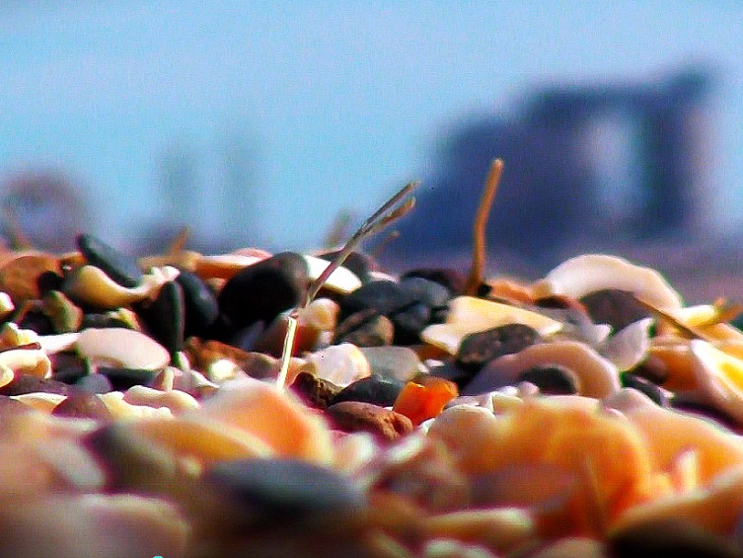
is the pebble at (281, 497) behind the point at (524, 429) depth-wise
No
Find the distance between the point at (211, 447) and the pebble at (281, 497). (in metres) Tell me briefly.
Best guess: 0.029 m.
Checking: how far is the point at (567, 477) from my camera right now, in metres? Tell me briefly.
Estimated at 0.266 m.
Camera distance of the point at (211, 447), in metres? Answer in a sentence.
It's about 0.261 m away.
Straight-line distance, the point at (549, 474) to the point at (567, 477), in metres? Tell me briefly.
Around 0.003 m, point to point.
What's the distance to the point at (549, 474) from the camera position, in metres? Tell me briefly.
0.267 m from the camera.
